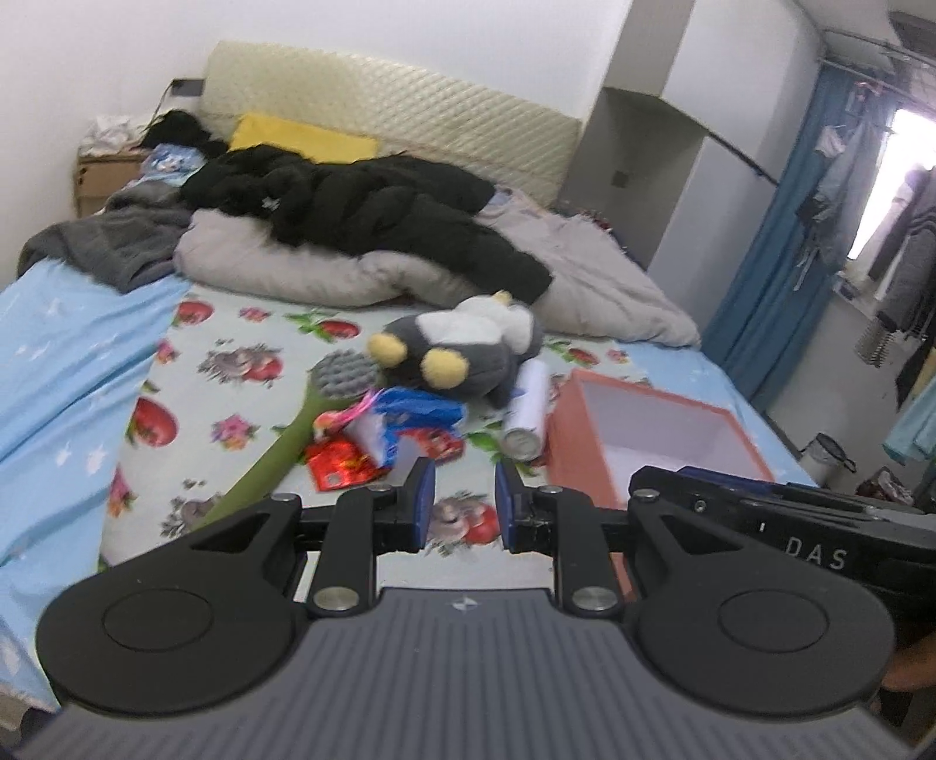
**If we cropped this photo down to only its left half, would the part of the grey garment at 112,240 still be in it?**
yes

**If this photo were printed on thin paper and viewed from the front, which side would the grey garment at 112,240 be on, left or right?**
left

